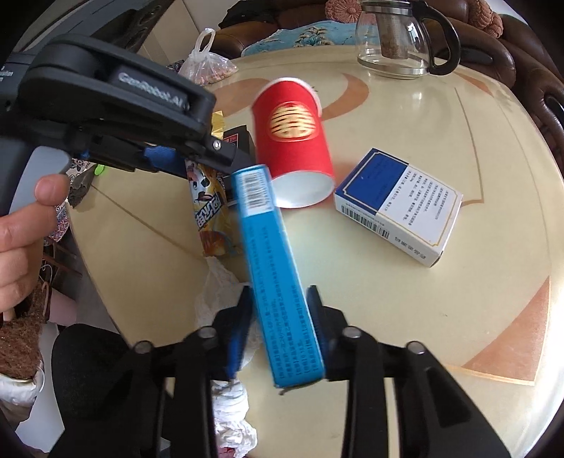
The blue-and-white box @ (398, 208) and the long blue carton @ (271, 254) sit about 9.2 cm from each other.
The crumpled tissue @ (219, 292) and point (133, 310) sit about 11.5 cm from each other.
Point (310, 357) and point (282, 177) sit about 9.9 cm from each other.
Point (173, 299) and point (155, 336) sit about 4.0 cm from each other.
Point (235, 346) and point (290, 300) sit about 2.9 cm from each other.
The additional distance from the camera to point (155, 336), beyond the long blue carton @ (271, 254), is 5.9 cm.
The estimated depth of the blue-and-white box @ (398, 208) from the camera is 12.6 cm.
